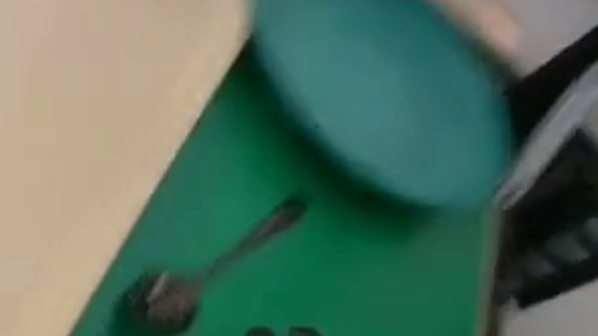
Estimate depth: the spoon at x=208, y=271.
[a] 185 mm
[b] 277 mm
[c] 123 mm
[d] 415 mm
d
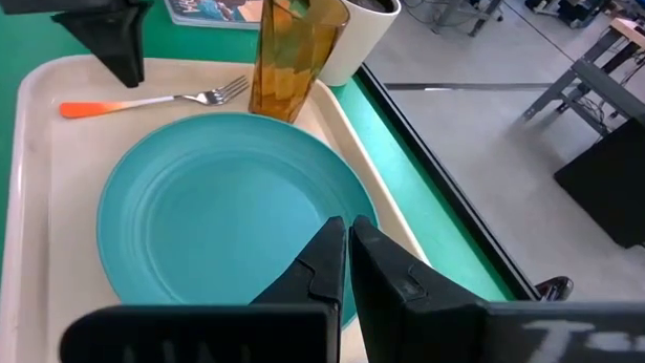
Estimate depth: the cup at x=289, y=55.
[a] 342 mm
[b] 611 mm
a
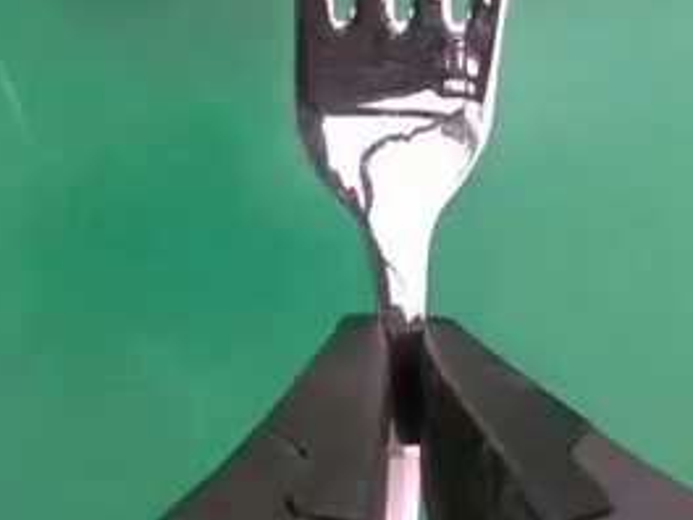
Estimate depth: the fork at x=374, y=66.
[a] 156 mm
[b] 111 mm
b
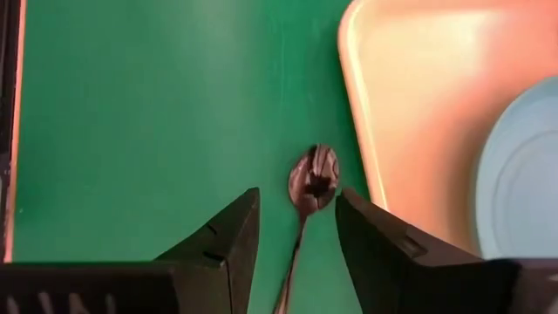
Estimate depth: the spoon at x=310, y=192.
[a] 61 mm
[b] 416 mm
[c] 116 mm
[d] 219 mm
d
